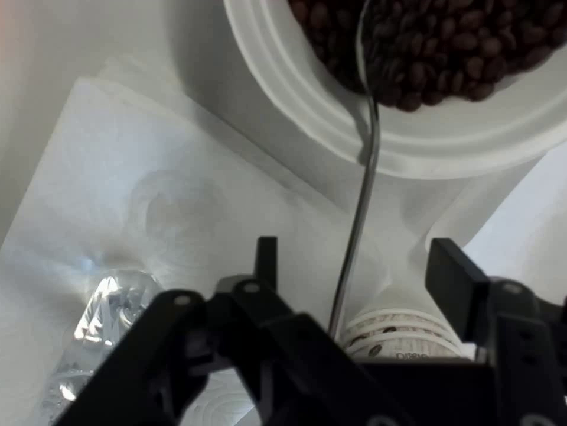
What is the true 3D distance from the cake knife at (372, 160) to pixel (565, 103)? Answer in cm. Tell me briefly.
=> roughly 7.4cm
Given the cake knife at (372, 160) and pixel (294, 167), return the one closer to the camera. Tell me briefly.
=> The cake knife at (372, 160), I think.
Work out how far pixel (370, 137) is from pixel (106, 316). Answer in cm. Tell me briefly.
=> roughly 17.4cm
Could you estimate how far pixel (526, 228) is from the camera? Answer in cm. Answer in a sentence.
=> The camera is 22.6cm from pixel (526, 228).
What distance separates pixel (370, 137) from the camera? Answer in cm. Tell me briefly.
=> Maybe 17.3cm.
